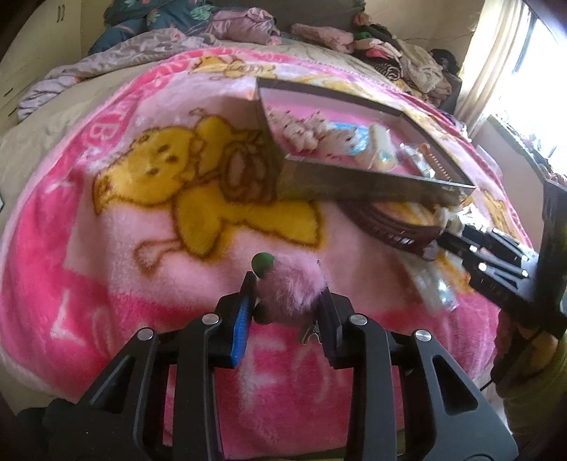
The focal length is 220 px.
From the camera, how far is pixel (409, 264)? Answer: 16.0 centimeters
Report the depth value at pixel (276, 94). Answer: 29.8 centimeters
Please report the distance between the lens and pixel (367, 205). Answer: 19.9 centimeters
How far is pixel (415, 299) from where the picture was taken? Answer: 15.7 centimeters
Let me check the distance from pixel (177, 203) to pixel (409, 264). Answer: 19.4 centimeters
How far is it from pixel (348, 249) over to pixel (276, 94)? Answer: 26.6 centimeters
